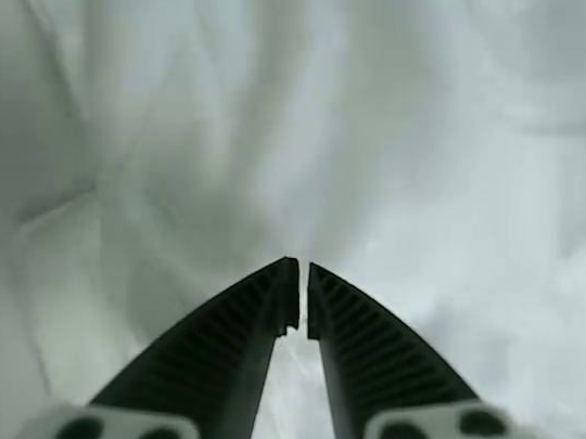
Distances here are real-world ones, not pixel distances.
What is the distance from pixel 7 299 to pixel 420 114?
0.127m

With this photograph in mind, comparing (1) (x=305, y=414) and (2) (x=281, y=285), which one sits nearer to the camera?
(2) (x=281, y=285)

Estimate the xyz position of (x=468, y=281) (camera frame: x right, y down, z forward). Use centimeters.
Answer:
(5.5, 2.0, 15.2)

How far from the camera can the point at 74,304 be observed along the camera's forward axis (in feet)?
0.472

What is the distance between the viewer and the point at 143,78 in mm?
131

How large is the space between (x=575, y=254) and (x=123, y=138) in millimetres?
142

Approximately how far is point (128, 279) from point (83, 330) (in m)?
0.020

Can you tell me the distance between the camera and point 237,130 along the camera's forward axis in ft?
0.446

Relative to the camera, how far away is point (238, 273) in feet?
0.479

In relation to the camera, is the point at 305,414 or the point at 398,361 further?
the point at 305,414

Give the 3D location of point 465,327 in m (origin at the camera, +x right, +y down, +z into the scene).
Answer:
(0.055, 0.035, 0.156)

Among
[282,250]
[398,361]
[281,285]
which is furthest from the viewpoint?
[282,250]

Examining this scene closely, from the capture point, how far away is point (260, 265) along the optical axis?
14.6 centimetres

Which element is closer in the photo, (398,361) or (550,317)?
(398,361)

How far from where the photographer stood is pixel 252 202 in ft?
0.463

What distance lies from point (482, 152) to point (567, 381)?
8.7 centimetres

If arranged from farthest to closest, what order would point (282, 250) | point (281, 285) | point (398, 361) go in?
point (282, 250), point (281, 285), point (398, 361)

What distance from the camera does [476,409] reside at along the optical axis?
78 millimetres

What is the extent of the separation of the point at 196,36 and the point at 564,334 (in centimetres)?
14.8

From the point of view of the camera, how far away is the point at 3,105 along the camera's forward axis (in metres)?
0.129

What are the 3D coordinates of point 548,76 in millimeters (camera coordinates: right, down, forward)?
(75, -42, 138)

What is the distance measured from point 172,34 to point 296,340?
9.4 centimetres

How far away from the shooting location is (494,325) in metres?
0.157
